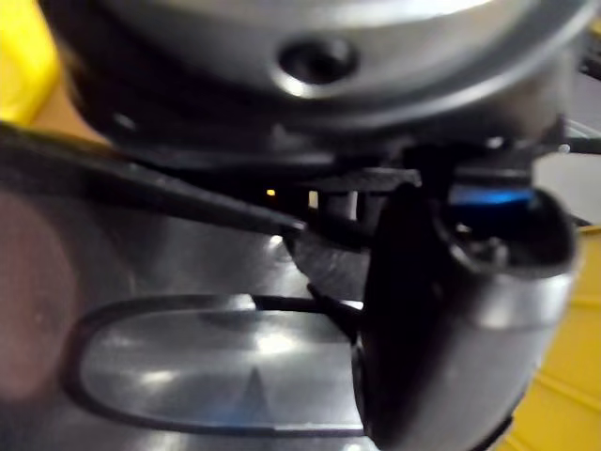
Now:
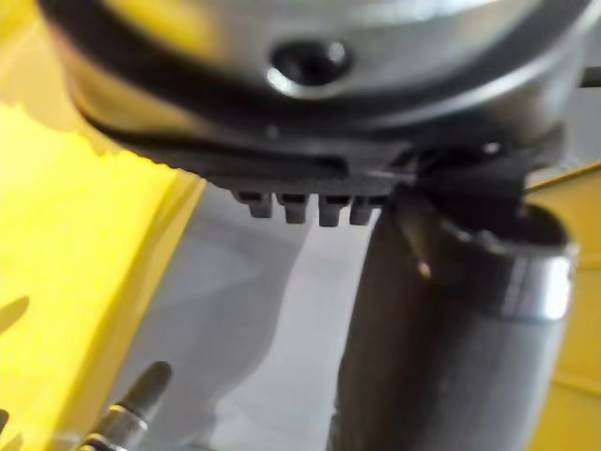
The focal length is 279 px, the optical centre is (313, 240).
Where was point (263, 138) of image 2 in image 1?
on the gripper
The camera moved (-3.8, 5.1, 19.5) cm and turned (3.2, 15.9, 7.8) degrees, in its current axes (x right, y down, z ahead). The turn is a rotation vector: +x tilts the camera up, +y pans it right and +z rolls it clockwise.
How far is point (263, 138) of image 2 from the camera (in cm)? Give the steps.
Same point in image 1: it moves with the camera, so can't triangulate
Estimated depth ≈ 5.5 cm
